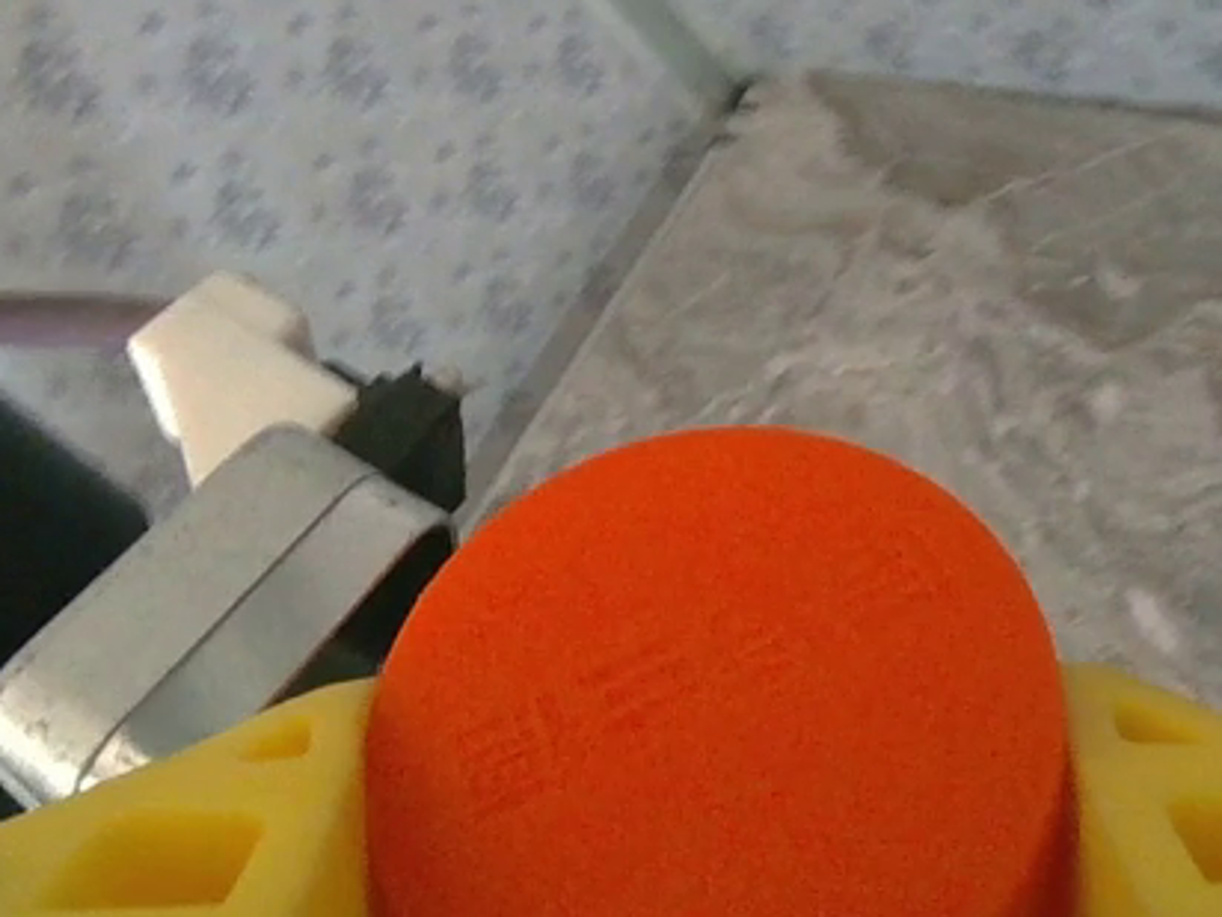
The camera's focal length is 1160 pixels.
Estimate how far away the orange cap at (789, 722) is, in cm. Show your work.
Real span ≈ 4.9 cm
Opposite edges: (372, 722), (1063, 722)
Apparent span = 1063 − 372 = 691 px
Depth = focal length × real span ÷ apparent span = 1160 × 4.9 ÷ 691 = 8.2 cm
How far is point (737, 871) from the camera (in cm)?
7.6
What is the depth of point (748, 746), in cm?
8.0
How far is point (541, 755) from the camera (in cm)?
8.2
